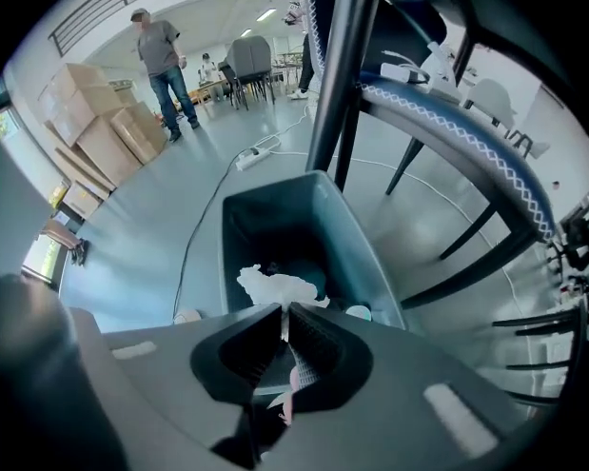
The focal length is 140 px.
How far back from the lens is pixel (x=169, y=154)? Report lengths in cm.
98 centimetres
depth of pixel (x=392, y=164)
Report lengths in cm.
66 centimetres
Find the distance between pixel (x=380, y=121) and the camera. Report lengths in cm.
99 centimetres
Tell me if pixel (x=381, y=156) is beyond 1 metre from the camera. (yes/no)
no
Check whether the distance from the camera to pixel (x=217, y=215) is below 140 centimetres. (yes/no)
yes
